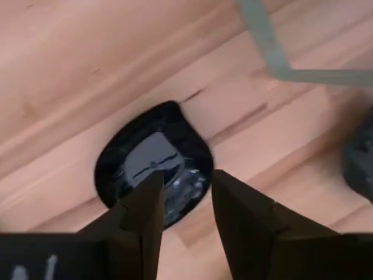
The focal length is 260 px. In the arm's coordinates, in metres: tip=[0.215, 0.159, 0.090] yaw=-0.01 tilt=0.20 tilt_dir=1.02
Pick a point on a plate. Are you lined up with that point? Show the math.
Plate: pixel (147, 152)
Spot straight below the gripper: (169, 146)
Gap right in the picture ≈ -0.016 m
Gap up in the picture ≈ -0.004 m
Picture right, in the arm's axes = (cos(yaw), sin(yaw)) = (cos(-0.01), sin(-0.01)) = (1.000, -0.010)
Picture up, in the arm's axes = (-sin(yaw), cos(yaw)) = (0.010, 1.000)
Move = gap right * picture right + gap up * picture up = -0.016 * (1.000, -0.010) + (-0.004) * (0.010, 1.000) = (-0.016, -0.004) m
Goal = tip + move = (0.215, 0.159) + (-0.016, -0.004) = (0.199, 0.155) m
Distance to move = sqrt((-0.016)^2 + (-0.004)^2) = 0.016 m
Lined up (within 0.02 m)? 0.016 < 0.02, so yes
